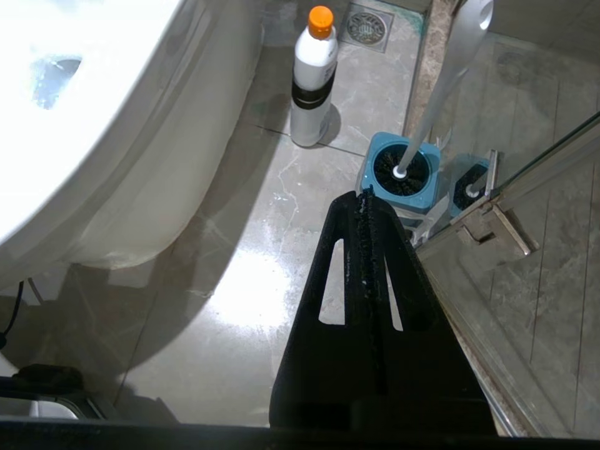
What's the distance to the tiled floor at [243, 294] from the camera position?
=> Roughly 65.0 centimeters.
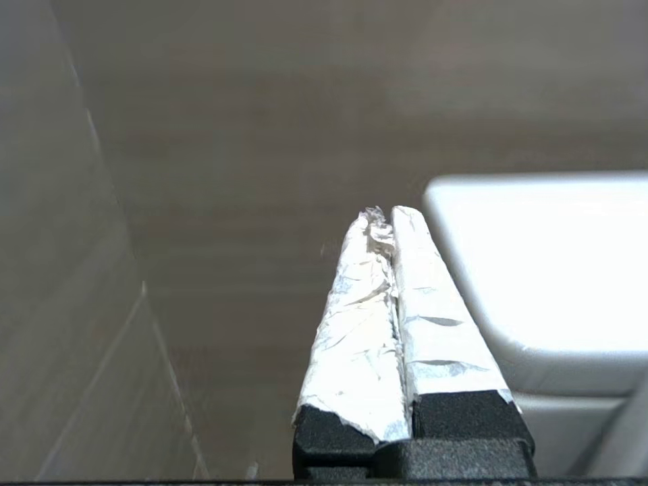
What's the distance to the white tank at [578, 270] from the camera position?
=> Roughly 21.0 centimeters.
